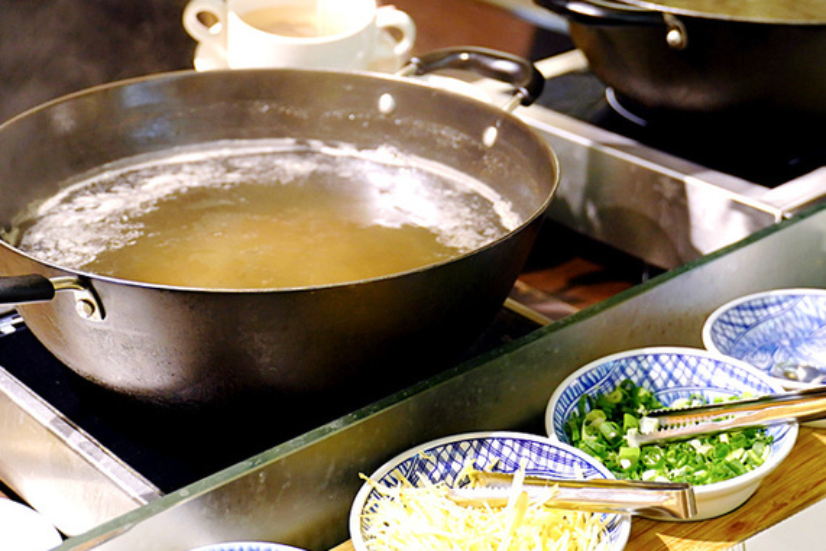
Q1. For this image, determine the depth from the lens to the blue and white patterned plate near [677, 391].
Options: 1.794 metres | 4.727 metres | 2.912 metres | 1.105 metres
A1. 1.105 metres

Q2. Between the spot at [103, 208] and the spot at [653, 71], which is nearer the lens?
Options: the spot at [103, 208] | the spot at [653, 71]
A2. the spot at [103, 208]

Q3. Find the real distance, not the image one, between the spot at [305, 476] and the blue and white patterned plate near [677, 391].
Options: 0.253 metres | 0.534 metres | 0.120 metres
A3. 0.253 metres

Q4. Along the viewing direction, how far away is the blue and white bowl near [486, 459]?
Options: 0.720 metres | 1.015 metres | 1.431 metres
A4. 1.015 metres

